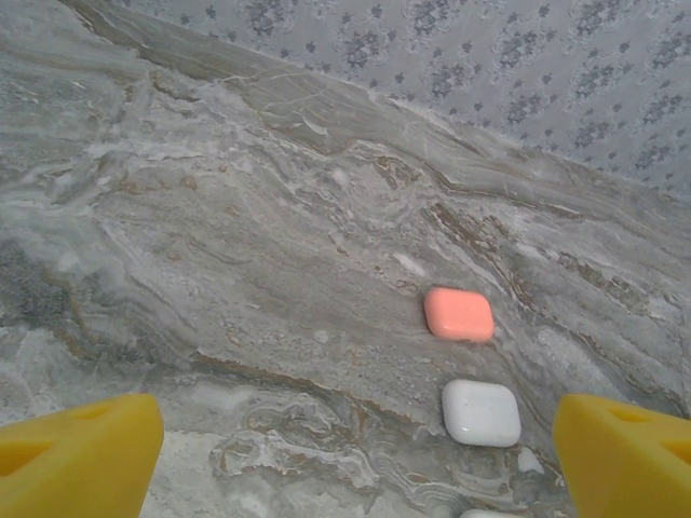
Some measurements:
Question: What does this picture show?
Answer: It shows a gripper's view of small rounded cases lying on a grey marble-patterned surface.

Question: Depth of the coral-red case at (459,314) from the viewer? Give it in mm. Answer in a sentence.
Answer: Along the camera's viewing axis, the coral-red case at (459,314) is 341 mm out.

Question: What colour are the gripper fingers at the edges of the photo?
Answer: The gripper fingers are yellow.

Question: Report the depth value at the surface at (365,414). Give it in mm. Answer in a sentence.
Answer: The camera is separated from the surface at (365,414) by 288 mm.

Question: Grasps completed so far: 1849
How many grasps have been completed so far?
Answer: 1849 grasps

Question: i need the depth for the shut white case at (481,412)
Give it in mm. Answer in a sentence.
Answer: The distance from the camera to the shut white case at (481,412) comes out to 296 mm.

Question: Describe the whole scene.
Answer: Two small rounded cases, one coral and one white, sit on a grey stone-patterned surface, with part of another white object at the bottom edge. Yellow gripper fingers show at the lower left and right. Behind the surface is a pale area with a floral pattern.

